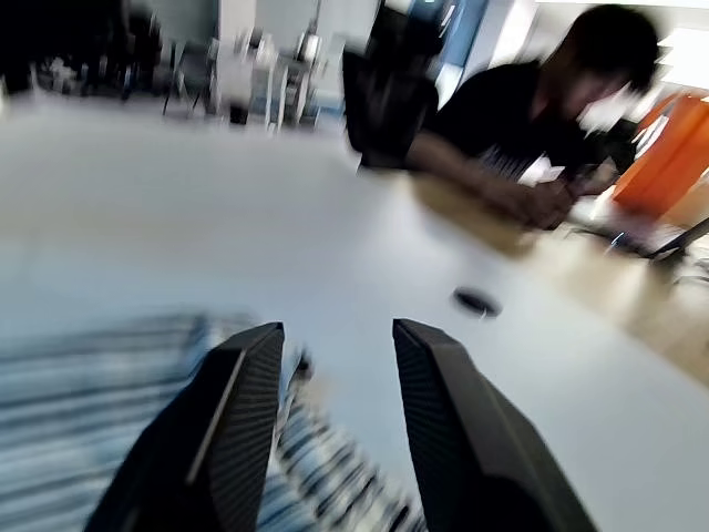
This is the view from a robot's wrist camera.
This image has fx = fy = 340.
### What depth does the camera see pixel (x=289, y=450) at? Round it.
16 centimeters

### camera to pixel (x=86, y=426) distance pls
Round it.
15 centimeters

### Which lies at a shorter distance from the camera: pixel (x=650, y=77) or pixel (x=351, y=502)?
pixel (x=351, y=502)

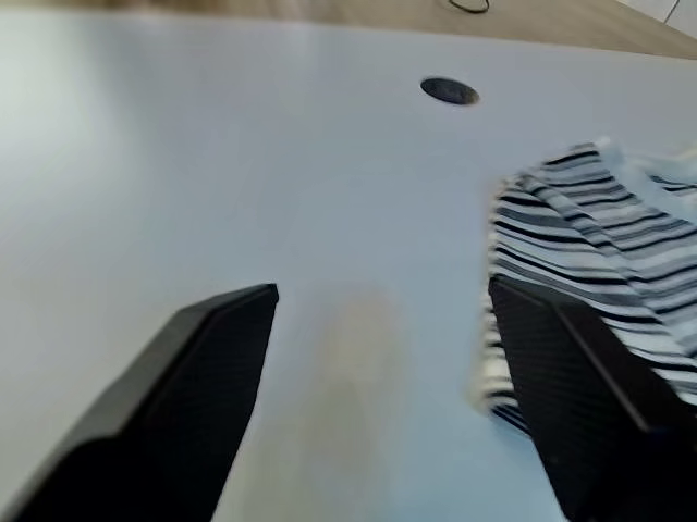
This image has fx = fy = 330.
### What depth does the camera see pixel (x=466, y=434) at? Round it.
12 centimeters

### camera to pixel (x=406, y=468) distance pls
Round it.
11 centimeters

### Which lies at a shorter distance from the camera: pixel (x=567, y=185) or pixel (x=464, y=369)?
pixel (x=464, y=369)

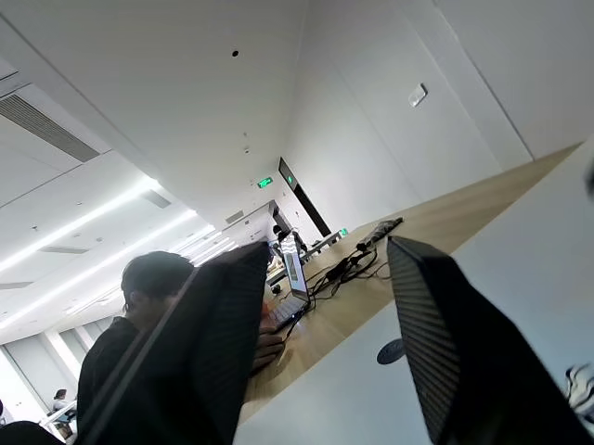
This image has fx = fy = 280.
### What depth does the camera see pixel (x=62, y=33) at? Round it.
131 centimeters

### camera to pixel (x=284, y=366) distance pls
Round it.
58 centimeters

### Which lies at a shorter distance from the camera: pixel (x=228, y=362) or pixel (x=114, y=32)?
pixel (x=228, y=362)

